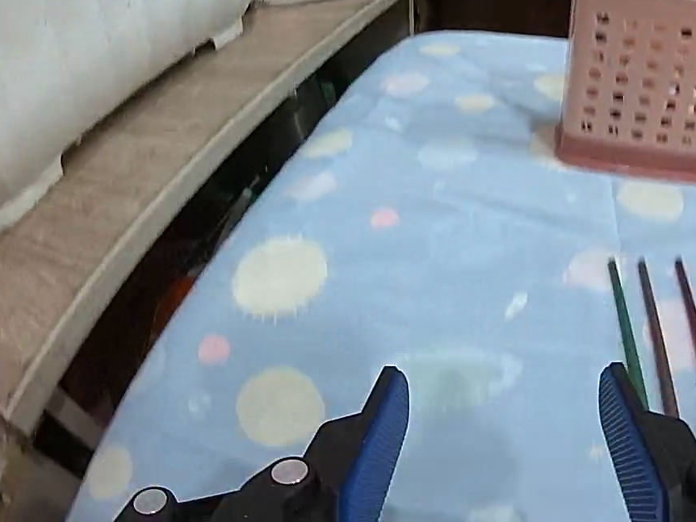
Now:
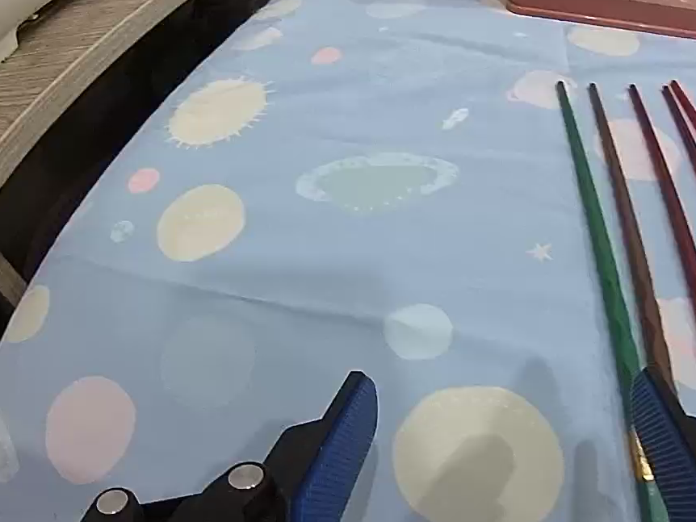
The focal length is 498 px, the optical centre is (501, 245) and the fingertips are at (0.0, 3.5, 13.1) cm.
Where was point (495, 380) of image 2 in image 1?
out of view
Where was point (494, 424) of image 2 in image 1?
out of view
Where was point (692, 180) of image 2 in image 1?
out of view
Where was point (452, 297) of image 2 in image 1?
[521, 495]
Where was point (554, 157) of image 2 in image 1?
[607, 350]
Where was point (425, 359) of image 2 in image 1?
out of view
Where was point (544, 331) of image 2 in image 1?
out of view
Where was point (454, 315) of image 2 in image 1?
[524, 514]
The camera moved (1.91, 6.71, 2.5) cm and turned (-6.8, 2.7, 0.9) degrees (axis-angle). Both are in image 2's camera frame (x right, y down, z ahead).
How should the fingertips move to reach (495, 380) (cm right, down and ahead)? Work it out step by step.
In image 1: out of view, so can't triangulate
Depth ≈ 16.6 cm
Right of the camera = (x - centre x) · depth / focal length = (495 - 501) · 16.6 / 498 = -0.2 cm
Down from the camera = (y - centre y) · depth / focal length = (380 - 245) · 16.6 / 498 = 4.5 cm
Offset = (right, down, depth) - fingertips = (-0.2, 4.5, 16.6) - (0.0, 3.5, 13.1) = (-0.2, 1.0, 3.5) cm
If I closed now, would that point be between the fingertips? no
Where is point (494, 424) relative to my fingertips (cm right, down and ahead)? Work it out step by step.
In image 1: out of view, so can't triangulate
Depth ≈ 15.5 cm
Right of the camera ≈ -0.2 cm
Down from the camera ≈ 5.9 cm
Offset = (right, down, depth) - fingertips = (-0.2, 5.9, 15.5) - (0.0, 3.5, 13.1) = (-0.2, 2.4, 2.4) cm
If I closed now, would that point be between the fingertips? no
